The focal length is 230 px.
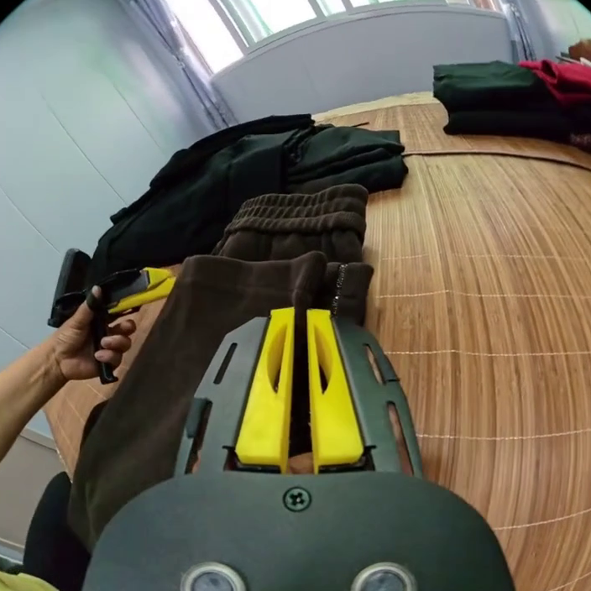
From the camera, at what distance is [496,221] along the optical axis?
22.5 cm

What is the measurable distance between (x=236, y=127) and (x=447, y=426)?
0.660 metres

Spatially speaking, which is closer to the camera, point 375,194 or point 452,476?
point 452,476

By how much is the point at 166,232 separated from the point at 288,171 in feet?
0.985

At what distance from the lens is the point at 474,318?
0.564ft

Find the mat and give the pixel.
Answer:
(528, 316)

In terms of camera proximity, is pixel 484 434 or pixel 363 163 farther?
pixel 363 163

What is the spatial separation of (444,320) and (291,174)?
36.0 cm

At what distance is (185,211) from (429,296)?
476mm

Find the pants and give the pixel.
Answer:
(150, 400)

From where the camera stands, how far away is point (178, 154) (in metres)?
0.511

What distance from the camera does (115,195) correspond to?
129.6cm

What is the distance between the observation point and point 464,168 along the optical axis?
315 mm

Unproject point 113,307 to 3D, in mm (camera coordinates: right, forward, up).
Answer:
(-246, 260, -10)

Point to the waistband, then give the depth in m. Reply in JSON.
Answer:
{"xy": [301, 215], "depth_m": 0.252}

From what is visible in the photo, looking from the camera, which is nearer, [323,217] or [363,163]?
[323,217]

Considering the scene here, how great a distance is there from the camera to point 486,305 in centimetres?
17.4

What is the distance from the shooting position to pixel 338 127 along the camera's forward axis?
0.441 m

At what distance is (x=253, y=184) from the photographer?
400 millimetres

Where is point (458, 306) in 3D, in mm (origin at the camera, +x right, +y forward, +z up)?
(153, 186, -7)
